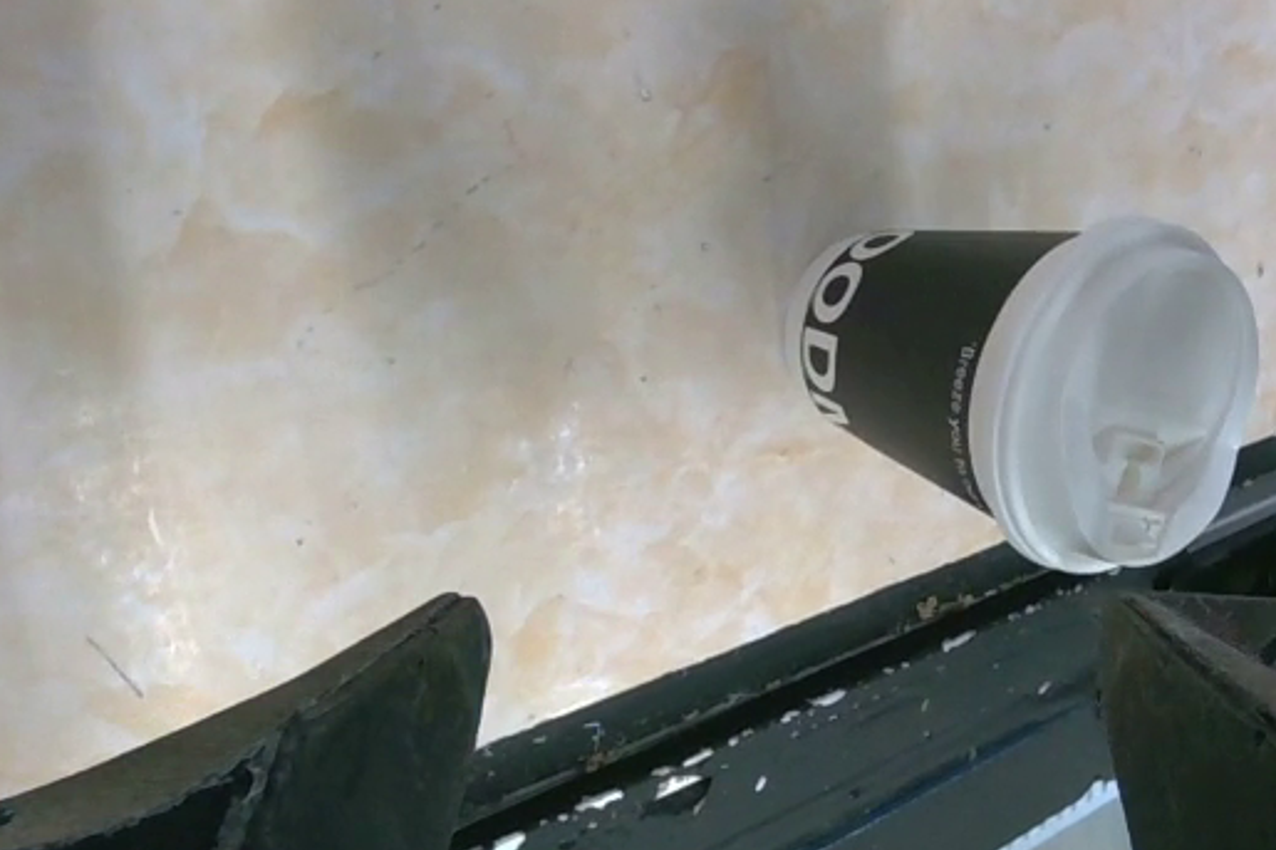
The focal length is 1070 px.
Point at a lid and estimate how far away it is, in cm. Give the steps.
Location: (1116, 375)
Endpoints: (1060, 566), (1165, 225)
Span in the image = sqrt((1165 - 1060)**2 + (566 - 225)**2) = 357 px
Actual span ~ 8.5 cm
Distance from the camera = focal length * actual span / span in the image = 1070 * 8.5 / 357 = 25.5 cm
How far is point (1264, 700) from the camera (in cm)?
10.4
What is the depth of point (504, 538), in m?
0.301
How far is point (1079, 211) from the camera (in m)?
0.397
